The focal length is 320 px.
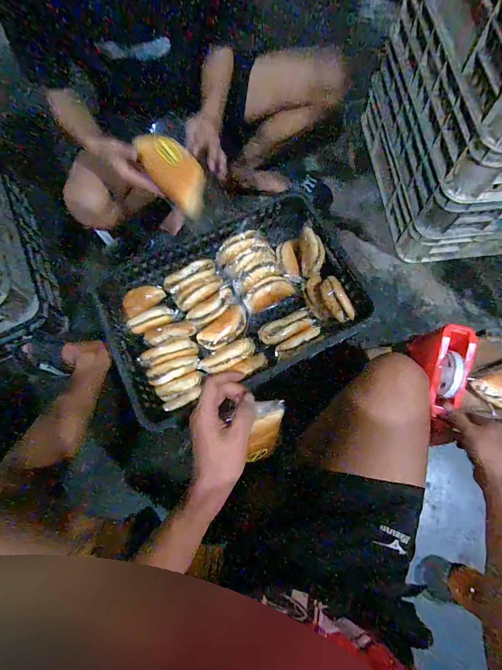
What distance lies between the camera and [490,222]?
0.80 meters

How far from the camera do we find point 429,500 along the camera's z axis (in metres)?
0.77

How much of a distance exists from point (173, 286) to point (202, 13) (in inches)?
22.30

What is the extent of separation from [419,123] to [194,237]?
64.6 cm

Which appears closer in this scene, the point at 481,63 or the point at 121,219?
the point at 481,63

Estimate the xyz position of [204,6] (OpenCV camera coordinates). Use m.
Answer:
(-0.089, -0.634, 0.622)

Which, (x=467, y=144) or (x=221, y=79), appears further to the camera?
(x=221, y=79)

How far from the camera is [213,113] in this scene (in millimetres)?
749

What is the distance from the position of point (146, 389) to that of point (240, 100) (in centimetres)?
77.1

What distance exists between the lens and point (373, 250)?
3.245 feet

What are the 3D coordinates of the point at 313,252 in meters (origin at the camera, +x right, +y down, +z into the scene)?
(0.169, -0.221, 0.867)

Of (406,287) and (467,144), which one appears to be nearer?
(467,144)

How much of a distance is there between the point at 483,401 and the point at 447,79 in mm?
677

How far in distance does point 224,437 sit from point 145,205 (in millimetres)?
669

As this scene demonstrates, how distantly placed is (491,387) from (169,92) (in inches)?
34.95

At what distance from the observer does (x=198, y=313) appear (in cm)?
86.2

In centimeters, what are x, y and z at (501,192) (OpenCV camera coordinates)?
(54.7, -31.1, 70.3)

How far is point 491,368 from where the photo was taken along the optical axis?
0.63 meters

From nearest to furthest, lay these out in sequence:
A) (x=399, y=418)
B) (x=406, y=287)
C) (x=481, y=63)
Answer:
(x=399, y=418) < (x=481, y=63) < (x=406, y=287)

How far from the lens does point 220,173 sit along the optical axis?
83.7cm

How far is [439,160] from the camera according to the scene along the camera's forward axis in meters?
0.74

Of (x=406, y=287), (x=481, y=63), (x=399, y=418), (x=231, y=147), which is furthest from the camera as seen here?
(x=406, y=287)

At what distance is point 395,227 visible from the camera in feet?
3.19
